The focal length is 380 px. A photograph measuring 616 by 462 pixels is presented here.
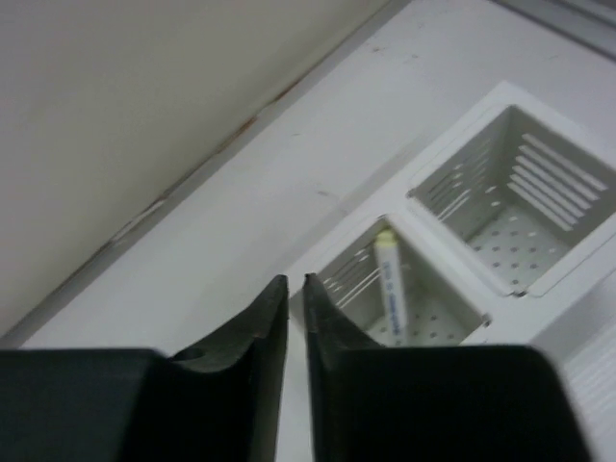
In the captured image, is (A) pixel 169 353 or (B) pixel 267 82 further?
(B) pixel 267 82

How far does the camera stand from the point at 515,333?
166mm

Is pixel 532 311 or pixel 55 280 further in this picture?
pixel 55 280

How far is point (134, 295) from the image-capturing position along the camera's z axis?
16.36 inches

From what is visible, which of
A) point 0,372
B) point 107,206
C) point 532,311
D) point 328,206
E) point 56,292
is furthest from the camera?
point 56,292

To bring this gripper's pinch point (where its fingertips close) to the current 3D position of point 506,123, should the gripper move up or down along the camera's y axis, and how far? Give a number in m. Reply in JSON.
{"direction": "up", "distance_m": 0.082}

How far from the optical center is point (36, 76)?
1.017 ft

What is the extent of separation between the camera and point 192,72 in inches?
15.09

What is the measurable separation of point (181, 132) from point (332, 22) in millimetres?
214

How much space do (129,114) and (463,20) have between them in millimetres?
355

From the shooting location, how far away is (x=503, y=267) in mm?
275

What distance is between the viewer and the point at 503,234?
11.12 inches

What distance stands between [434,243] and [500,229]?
0.405 feet

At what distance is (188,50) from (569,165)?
33.6cm

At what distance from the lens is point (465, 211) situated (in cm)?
29.4

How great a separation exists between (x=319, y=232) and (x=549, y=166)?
7.86 inches

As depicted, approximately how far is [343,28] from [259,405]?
466 millimetres

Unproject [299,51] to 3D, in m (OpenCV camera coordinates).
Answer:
(-0.012, -0.211, 0.438)

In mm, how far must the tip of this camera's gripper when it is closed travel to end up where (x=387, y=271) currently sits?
88

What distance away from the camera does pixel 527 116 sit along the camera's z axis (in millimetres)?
200

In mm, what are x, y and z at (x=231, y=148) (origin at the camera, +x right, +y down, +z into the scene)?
(-93, -101, 450)

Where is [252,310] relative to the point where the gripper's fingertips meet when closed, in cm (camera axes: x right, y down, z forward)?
(-1.0, 0.2, -4.5)

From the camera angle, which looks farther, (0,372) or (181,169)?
(181,169)

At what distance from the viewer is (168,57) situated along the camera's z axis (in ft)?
1.179

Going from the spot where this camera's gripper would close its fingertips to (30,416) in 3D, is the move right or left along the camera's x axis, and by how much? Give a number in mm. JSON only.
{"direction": "left", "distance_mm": 17}

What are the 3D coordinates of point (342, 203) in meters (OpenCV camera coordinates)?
(0.031, -0.029, 0.366)

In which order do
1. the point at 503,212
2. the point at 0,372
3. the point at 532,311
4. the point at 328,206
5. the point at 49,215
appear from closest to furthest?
the point at 0,372 < the point at 532,311 < the point at 503,212 < the point at 328,206 < the point at 49,215
